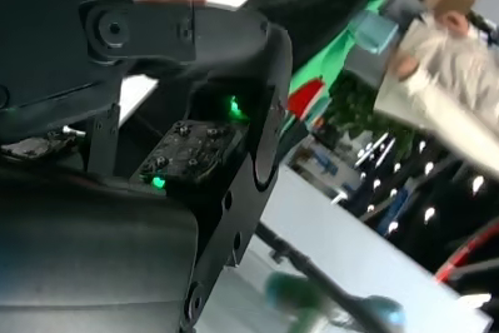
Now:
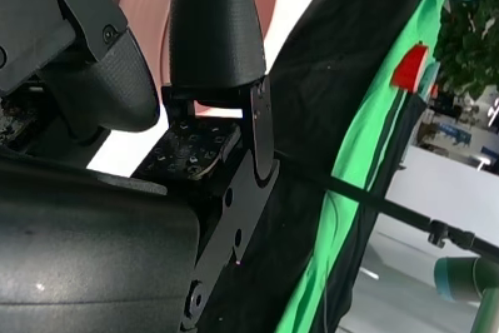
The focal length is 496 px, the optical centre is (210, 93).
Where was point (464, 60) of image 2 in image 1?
[354, 102]
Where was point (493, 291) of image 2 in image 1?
[310, 310]
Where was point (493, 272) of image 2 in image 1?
[315, 294]
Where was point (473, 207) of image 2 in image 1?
[318, 233]
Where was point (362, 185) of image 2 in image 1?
hidden
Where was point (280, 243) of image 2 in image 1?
hidden
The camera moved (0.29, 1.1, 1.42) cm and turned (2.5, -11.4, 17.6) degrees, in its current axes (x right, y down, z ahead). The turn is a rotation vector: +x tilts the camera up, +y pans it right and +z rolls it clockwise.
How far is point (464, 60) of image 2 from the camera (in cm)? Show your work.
In image 1: (354, 102)
Lens distortion: small
Without the rotation = (354, 102) rotated by (-2.5, 11.4, -17.6) degrees = (466, 61)
Parallax in x = 466 - 464 = 2 px, too small to triangulate
Estimated depth ≈ 290.9 cm
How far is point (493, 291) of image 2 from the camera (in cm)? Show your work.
In image 1: (310, 310)
Lens distortion: small
Without the rotation = (310, 310) rotated by (-2.5, 11.4, -17.6) degrees = (493, 293)
Parallax in y = 293 - 291 = 2 px, too small to triangulate
Estimated depth ≈ 128.6 cm
